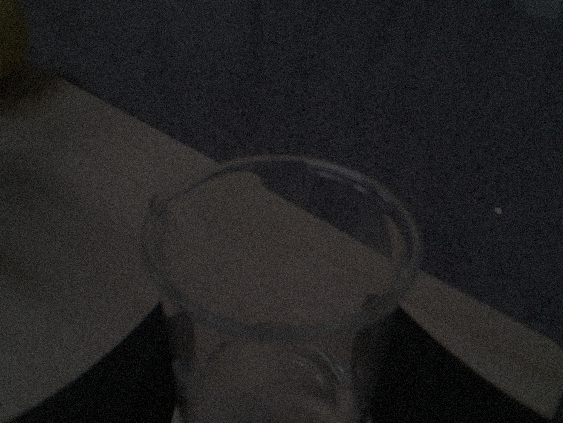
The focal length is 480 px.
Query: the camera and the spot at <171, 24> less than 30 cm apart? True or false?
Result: false
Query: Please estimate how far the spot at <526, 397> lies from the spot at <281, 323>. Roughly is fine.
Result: 8 cm
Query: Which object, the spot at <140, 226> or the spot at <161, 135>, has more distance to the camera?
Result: the spot at <161, 135>
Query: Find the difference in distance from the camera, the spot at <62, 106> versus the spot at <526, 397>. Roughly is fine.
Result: 12 cm
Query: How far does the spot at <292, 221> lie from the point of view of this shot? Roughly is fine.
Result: 18 cm
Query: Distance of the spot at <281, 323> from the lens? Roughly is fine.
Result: 14 cm
